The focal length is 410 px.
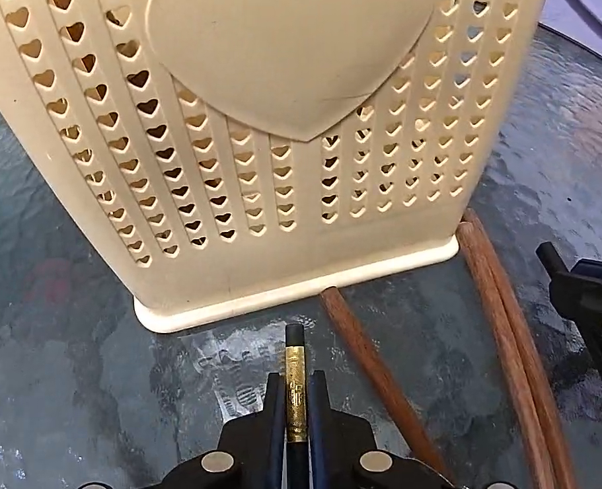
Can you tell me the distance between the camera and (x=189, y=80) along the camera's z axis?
0.229 feet

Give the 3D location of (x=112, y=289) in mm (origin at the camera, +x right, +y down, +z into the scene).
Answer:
(-79, 18, 157)

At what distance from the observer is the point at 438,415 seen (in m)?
0.12

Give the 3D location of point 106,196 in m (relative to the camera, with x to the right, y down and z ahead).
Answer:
(-0.047, -0.012, 0.091)

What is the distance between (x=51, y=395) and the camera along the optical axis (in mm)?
128

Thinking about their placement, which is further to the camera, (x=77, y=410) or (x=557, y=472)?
(x=77, y=410)

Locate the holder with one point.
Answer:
(293, 53)

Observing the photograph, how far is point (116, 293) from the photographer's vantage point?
0.15 metres

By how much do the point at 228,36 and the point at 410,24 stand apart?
0.113ft

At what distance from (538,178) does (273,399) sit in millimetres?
179

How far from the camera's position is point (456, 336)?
0.449 feet

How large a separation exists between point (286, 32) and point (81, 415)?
0.14 meters

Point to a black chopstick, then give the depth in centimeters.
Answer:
(295, 398), 10.5 centimeters

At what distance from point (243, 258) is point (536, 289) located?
0.387 feet

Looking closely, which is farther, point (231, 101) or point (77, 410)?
point (77, 410)

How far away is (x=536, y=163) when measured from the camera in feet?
0.65

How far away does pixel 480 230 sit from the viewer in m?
0.16

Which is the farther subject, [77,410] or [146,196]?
[77,410]

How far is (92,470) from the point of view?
0.11 m
